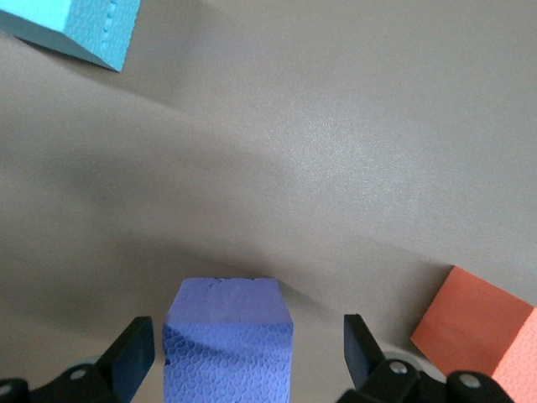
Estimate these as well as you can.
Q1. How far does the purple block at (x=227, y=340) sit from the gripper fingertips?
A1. About 0.8 in.

